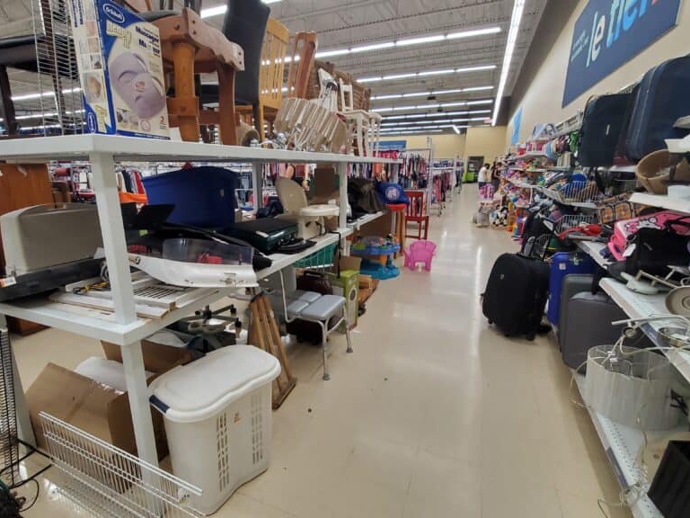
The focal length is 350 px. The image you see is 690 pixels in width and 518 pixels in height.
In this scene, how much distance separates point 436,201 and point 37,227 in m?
11.2

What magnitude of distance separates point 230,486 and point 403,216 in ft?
14.0

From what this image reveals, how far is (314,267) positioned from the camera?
2777 millimetres

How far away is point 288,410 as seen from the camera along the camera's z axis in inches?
77.3

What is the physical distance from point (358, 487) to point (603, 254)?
190 cm

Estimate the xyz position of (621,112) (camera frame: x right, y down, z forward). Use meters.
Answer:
(1.76, -0.94, 2.47)

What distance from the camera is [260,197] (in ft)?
11.2

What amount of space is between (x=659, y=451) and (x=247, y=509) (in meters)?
1.57

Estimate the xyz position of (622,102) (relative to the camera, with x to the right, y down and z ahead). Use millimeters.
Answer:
(1762, -1014, 2471)

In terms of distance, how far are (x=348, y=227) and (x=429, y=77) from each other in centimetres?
1306

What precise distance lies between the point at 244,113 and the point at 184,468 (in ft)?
7.93

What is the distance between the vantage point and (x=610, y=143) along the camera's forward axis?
253cm

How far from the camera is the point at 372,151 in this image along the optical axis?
3.99 metres

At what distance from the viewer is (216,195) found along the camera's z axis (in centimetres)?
194

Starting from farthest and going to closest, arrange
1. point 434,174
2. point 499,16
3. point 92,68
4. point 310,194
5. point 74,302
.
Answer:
point 434,174
point 499,16
point 310,194
point 74,302
point 92,68

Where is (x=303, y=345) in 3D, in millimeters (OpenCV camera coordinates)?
(-340, 664, 2671)

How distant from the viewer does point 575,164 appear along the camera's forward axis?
400cm

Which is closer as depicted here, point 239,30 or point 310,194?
point 239,30

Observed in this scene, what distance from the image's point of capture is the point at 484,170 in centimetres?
1424

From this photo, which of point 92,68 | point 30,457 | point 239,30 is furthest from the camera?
point 239,30

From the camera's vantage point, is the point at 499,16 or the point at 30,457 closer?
the point at 30,457

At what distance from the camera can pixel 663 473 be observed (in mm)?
1219

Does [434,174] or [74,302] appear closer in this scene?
[74,302]
